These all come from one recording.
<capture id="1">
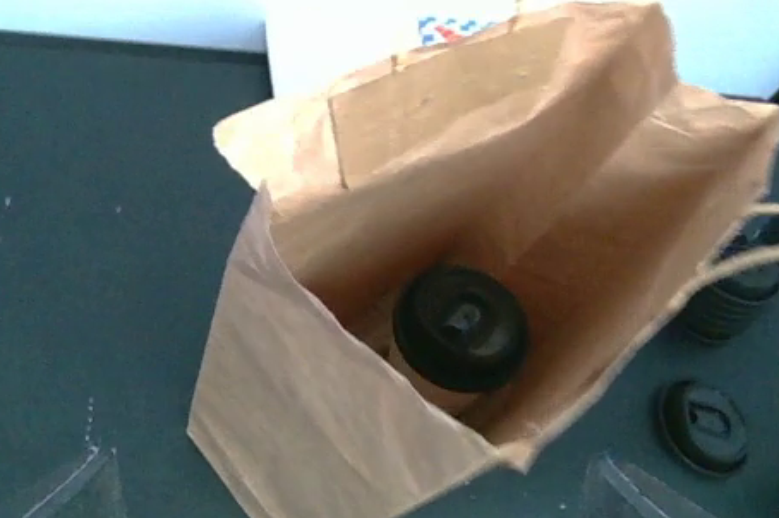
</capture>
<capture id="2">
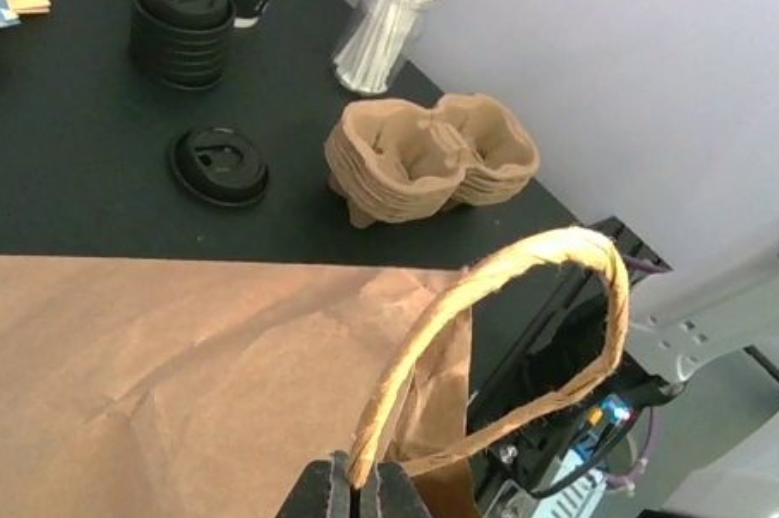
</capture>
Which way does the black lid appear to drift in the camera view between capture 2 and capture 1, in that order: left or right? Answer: right
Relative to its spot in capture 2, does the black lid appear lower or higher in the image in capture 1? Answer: lower
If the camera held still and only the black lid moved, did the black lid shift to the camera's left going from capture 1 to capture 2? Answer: yes
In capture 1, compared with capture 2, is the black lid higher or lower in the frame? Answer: lower
